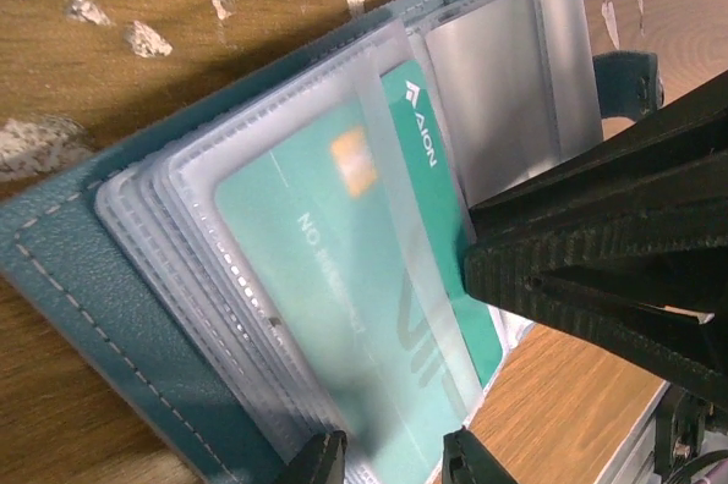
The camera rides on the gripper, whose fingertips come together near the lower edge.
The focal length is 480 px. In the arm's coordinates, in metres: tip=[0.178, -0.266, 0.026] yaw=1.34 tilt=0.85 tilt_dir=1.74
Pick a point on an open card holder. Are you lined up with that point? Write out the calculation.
Open card holder: pixel (75, 273)
Spot straight below the gripper: (369, 450)
Gap right in the image ≈ -0.048 m
Gap up in the image ≈ 0.042 m
Image right, in the arm's axes = (cos(yaw), sin(yaw)) = (cos(1.34), sin(1.34)) = (0.229, 0.973)
Image up, in the arm's axes = (-sin(yaw), cos(yaw)) = (-0.973, 0.229)
Move = gap right × image right + gap up × image up = -0.048 × (0.229, 0.973) + 0.042 × (-0.973, 0.229) = (-0.052, -0.037) m
New position = tip + move = (0.178, -0.266) + (-0.052, -0.037) = (0.126, -0.303) m
Distance to move = √((-0.052)² + (-0.037)²) = 0.064 m
Lined up (within 0.02 m)? 0.064 ≥ 0.02, so no
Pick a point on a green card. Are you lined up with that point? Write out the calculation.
Green card: pixel (306, 260)
Spot straight below the gripper: (369, 450)
Gap right in the image ≈ -0.016 m
Gap up in the image ≈ 0.041 m
Image right, in the arm's axes = (cos(yaw), sin(yaw)) = (cos(1.34), sin(1.34)) = (0.229, 0.973)
Image up, in the arm's axes = (-sin(yaw), cos(yaw)) = (-0.973, 0.229)
Move = gap right × image right + gap up × image up = -0.016 × (0.229, 0.973) + 0.041 × (-0.973, 0.229) = (-0.044, -0.006) m
New position = tip + move = (0.178, -0.266) + (-0.044, -0.006) = (0.134, -0.272) m
Distance to move = √((-0.044)² + (-0.006)²) = 0.044 m
Lined up (within 0.02 m)? 0.044 ≥ 0.02, so no
